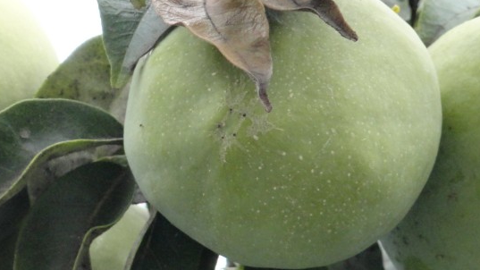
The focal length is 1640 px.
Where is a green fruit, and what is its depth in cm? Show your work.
Pixel: (291, 148)
Edge pixels: (132, 170), (440, 106)
Size in the image = sqrt((440 - 132)^2 + (170 - 106)^2) = 315 px
Actual size: about 7.1 cm
Distance = focal length * actual size / size in the image = 1640 * 7.1 / 315 = 37.0 cm
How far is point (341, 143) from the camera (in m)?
0.367
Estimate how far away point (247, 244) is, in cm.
37.8
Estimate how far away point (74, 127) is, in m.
0.419
